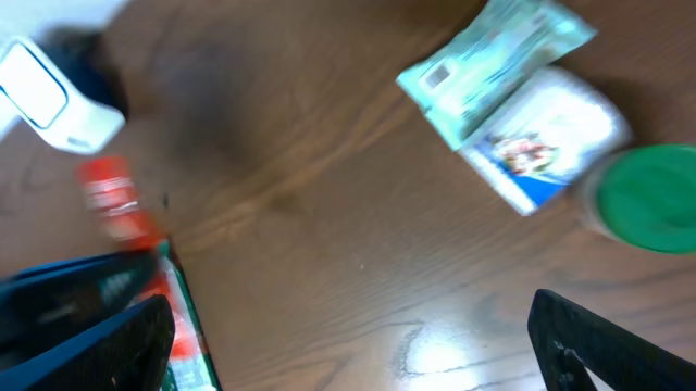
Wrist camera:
(1) Under 350mm from my fingertips to the green packet at (523, 33)? (Y/N)
Solution: Y
